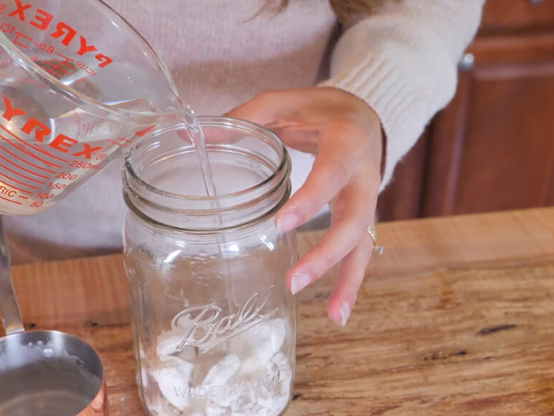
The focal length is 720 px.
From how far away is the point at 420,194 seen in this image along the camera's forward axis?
5.27 ft

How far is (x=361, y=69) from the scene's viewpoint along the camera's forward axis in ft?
2.27

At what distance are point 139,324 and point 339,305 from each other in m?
0.15

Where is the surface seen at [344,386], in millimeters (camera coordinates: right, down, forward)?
(54, 143, 580)

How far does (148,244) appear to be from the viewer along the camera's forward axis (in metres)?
0.52

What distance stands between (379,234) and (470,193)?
2.99ft

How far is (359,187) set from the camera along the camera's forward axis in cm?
56

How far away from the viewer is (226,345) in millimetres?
524

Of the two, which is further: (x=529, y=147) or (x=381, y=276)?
(x=529, y=147)

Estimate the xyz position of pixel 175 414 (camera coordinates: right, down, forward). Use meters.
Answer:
(-0.08, 0.15, 0.53)

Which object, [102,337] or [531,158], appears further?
[531,158]

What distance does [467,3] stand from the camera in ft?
2.80

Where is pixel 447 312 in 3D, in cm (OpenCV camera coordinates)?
(16, 10, 66)

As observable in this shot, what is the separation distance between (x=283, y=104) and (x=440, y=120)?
91 cm

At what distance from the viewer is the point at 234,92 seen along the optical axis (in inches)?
32.3

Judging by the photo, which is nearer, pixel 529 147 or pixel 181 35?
pixel 181 35

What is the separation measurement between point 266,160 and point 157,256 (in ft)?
0.35

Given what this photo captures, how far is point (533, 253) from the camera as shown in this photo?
2.43 feet

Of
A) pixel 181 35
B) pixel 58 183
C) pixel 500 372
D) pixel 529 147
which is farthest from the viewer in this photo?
pixel 529 147

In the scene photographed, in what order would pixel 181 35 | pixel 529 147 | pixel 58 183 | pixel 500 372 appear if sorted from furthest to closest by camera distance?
pixel 529 147
pixel 181 35
pixel 500 372
pixel 58 183

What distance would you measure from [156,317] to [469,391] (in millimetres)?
256

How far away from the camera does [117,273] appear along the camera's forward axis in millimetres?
700

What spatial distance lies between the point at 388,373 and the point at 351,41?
37cm
